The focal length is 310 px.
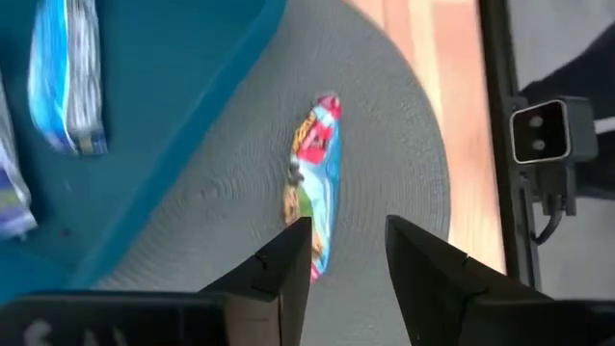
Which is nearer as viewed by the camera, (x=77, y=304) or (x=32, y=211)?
(x=77, y=304)

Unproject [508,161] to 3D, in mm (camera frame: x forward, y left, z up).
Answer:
(262, -171, 10)

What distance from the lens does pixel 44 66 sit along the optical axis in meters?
0.18

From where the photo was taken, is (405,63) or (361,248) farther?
(405,63)

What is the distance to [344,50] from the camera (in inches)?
10.32

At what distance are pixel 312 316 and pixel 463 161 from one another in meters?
0.18

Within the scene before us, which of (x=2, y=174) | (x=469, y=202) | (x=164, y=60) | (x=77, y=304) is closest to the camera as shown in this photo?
(x=77, y=304)

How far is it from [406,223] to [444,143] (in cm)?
20.2

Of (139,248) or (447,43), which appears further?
(447,43)

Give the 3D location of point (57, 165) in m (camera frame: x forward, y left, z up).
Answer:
(0.210, 0.169, 0.005)

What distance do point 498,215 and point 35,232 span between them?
353mm

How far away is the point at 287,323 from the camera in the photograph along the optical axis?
0.07 meters

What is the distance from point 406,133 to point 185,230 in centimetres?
19.0

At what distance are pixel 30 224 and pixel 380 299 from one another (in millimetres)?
238

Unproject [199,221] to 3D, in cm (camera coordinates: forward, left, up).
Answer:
(22.3, 7.7, -3.4)

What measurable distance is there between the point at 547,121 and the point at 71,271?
1.137 feet

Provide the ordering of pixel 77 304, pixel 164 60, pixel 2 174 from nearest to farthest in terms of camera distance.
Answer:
1. pixel 77 304
2. pixel 2 174
3. pixel 164 60

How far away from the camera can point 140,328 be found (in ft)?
0.12

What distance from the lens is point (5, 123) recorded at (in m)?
0.19

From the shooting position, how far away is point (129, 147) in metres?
0.22

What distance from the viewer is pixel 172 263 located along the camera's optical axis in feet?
0.71

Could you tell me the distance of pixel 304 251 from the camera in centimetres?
8.1

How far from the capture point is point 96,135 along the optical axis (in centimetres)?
20.3
